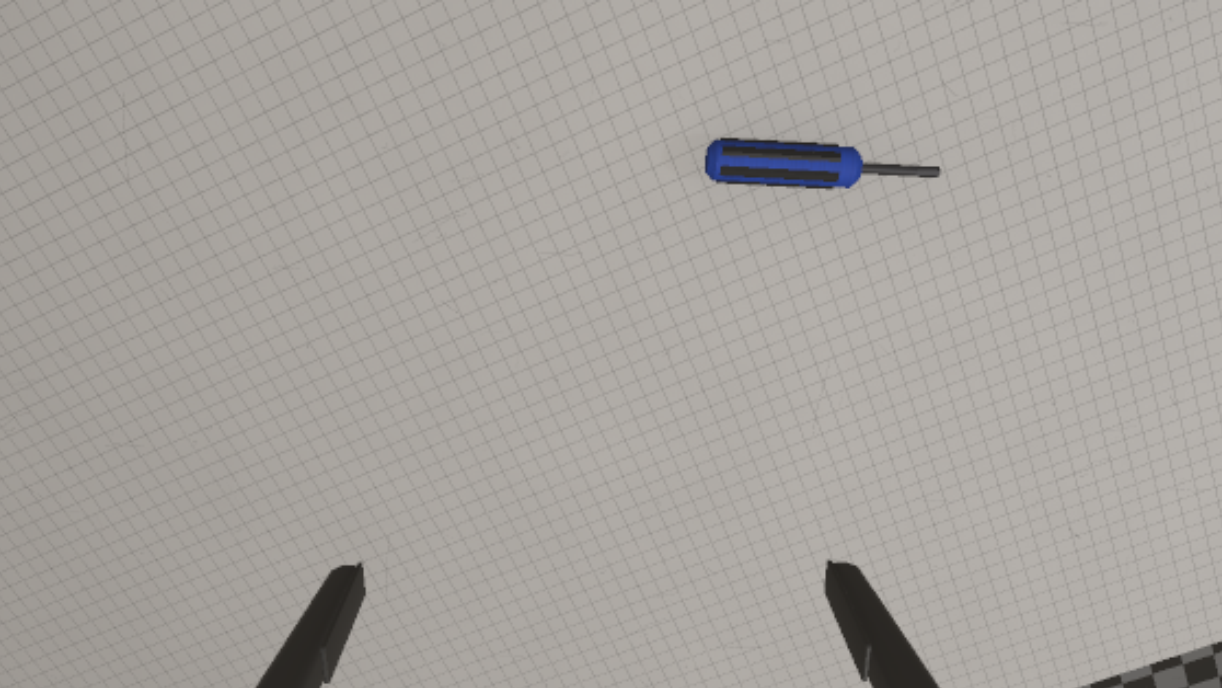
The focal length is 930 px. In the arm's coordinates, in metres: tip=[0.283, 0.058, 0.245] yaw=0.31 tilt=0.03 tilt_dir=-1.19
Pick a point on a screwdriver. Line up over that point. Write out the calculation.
Screwdriver: pixel (796, 165)
Spot straight below the gripper: (589, 204)
Offset right in the picture ~ 0.086 m
Offset up in the picture ~ 0.019 m
Picture right, in the arm's axes = (cos(yaw), sin(yaw)) = (cos(0.31), sin(0.31)) = (0.952, 0.305)
Picture up, in the arm's axes = (-sin(yaw), cos(yaw)) = (-0.305, 0.952)
Move = offset right * picture right + offset up * picture up = 0.086 * (0.952, 0.305) + 0.019 * (-0.305, 0.952) = (0.076, 0.044) m
Target = tip + move = (0.283, 0.058) + (0.076, 0.044) = (0.359, 0.102) m
Length of the move = sqrt(0.076**2 + 0.044**2) = 0.088 m
Lined up to begin with (within 0.02 m)? 0.088 >= 0.02, so no
